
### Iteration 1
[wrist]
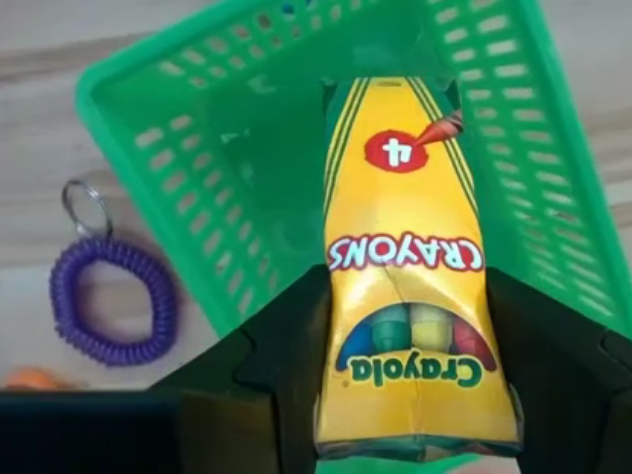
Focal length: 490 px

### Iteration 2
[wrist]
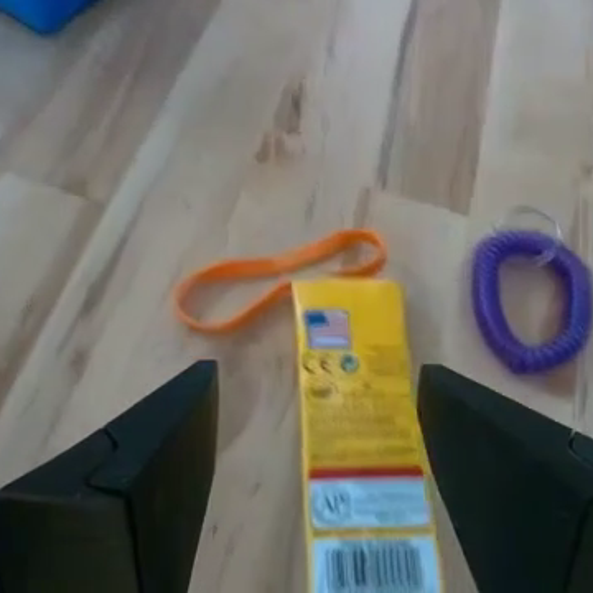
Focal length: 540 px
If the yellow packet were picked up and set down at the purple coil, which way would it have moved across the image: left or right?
Right.

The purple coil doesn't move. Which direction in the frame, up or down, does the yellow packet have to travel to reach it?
Up.

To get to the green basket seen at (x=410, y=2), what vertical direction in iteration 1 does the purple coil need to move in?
Up.

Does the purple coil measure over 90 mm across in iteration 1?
No.

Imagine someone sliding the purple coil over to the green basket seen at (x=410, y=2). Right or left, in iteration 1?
Right.

